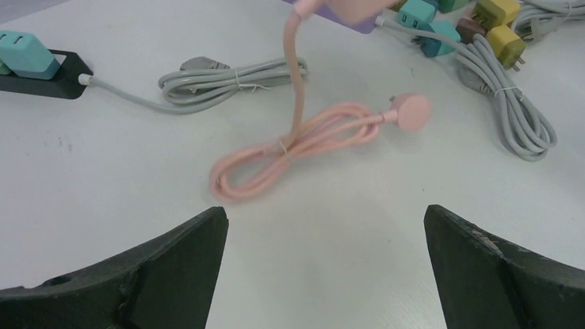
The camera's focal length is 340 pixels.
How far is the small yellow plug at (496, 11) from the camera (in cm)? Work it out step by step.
Physical span ≈ 5.1 cm
Edges: (479, 0), (511, 21)
Span in the image = √((511 − 479)² + (21 − 0)²) = 38 px
Depth = focal length × physical span ÷ span in the image = 340 × 5.1 ÷ 38 = 45.6 cm
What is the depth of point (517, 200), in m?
0.372
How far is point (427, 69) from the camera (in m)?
0.456
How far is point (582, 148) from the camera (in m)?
0.406
